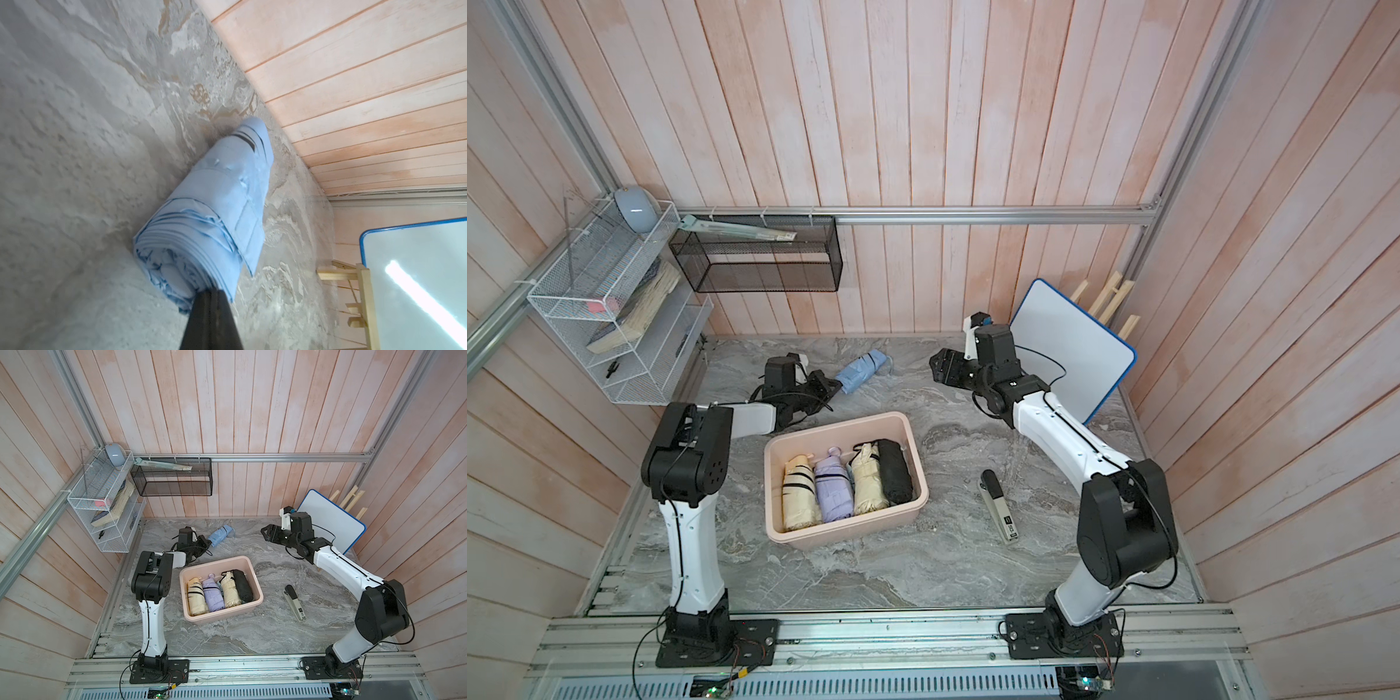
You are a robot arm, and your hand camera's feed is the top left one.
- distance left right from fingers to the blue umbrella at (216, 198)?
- From here, 0.003 m to the right.
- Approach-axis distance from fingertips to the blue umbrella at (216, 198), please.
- Looks like 0.031 m.
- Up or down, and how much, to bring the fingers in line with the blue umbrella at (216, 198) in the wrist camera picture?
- Target offset 0.031 m up.
